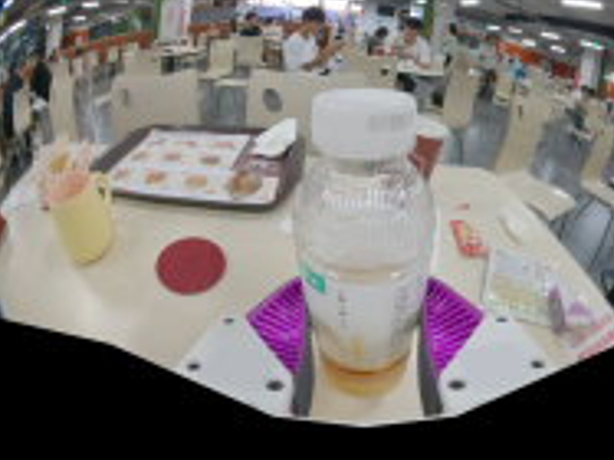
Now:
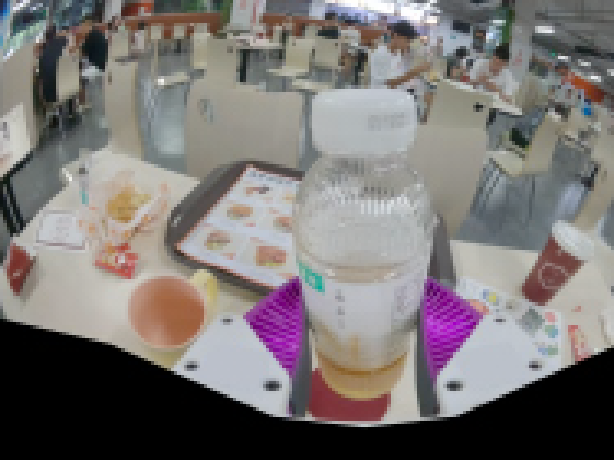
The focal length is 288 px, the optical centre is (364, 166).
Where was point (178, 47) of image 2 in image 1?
[113, 70]
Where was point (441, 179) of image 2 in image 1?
hidden
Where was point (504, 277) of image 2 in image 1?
hidden
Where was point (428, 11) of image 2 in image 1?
[351, 0]
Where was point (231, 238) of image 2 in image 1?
[131, 172]
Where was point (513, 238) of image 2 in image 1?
hidden
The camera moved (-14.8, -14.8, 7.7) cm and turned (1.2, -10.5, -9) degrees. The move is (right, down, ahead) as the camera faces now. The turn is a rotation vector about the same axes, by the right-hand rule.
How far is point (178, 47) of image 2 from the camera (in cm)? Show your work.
Match in image 1: (113, 70)
Lens distortion: too large to triangulate
Depth: about 556.2 cm
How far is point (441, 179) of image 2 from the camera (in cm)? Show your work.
Match in image 1: hidden, so can't triangulate
Depth: about 77.1 cm
